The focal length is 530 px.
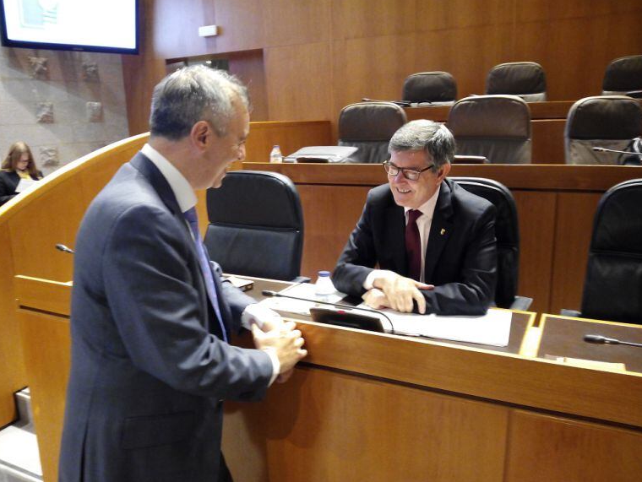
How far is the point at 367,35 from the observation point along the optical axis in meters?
5.76

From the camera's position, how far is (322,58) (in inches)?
237

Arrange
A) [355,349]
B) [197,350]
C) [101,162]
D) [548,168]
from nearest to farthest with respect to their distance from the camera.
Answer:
[197,350] < [355,349] < [548,168] < [101,162]

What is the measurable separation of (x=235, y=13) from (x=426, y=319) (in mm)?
5937

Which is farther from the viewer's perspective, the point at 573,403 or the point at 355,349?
the point at 355,349

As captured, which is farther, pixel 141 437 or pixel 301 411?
pixel 301 411

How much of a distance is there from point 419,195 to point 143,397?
1.07 metres

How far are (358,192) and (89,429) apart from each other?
2046 mm

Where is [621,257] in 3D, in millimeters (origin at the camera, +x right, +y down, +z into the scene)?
(1036, 56, 1835)

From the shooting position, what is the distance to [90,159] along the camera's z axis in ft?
9.42

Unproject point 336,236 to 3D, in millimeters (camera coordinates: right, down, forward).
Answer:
(87, -23, 2981)

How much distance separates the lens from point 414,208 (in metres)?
1.79

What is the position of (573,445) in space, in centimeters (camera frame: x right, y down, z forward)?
(48, 39, 100)

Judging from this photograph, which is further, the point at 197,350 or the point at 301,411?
the point at 301,411

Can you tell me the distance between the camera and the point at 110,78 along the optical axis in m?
7.11

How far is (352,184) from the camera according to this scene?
9.54 ft

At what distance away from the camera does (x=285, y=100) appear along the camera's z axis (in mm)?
6358

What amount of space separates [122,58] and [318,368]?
283 inches

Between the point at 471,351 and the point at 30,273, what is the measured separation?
2.24m

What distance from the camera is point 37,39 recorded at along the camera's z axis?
582 centimetres

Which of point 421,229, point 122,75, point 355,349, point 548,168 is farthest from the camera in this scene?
point 122,75

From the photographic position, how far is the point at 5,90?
5.84 meters

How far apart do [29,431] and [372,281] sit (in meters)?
1.90
